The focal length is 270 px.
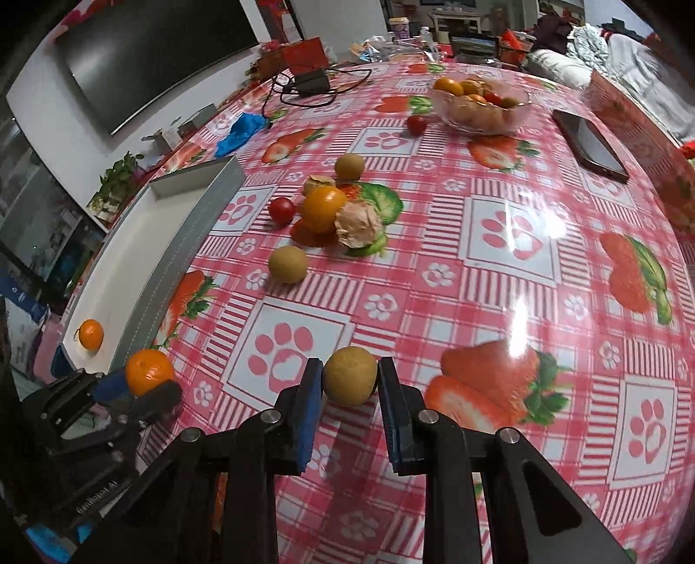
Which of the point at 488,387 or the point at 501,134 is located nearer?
the point at 488,387

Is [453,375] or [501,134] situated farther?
[501,134]

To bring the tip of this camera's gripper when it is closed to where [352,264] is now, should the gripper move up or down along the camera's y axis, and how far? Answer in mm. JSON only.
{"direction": "up", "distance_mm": 58}

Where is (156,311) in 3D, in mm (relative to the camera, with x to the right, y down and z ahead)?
(-168, 13, 187)

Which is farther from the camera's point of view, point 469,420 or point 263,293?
point 263,293

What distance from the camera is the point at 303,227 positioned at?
8.25 inches

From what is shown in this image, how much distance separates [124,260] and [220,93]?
2.431 meters

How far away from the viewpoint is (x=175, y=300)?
209mm

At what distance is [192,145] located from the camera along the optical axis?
15.00 inches

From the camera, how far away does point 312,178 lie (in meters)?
0.201

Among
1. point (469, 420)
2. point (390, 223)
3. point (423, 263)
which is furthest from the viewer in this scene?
point (390, 223)

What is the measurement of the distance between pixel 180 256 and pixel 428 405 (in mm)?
229

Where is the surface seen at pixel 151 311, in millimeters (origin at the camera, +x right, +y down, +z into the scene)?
(-168, 12, 181)

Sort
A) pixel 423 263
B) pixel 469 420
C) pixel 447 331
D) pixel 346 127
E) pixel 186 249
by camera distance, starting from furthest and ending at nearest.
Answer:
pixel 346 127 → pixel 186 249 → pixel 423 263 → pixel 447 331 → pixel 469 420

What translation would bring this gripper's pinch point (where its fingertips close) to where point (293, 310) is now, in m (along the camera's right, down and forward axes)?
(-0.038, -0.027, 0.043)

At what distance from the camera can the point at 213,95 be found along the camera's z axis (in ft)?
5.358

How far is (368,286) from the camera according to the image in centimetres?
16.7

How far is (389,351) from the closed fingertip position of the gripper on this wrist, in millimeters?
26

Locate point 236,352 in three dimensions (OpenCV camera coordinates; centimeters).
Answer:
(-7.7, 3.8, 16.6)

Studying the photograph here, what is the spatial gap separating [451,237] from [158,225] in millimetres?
361

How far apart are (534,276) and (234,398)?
0.678 feet

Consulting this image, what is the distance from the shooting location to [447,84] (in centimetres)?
22.0

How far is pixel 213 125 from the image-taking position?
16.01 inches

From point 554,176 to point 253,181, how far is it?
1.046ft

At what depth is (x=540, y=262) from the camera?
14.6cm

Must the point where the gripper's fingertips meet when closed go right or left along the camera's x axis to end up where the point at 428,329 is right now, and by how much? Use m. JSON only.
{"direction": "right", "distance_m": 0.042}

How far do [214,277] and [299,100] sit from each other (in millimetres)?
435
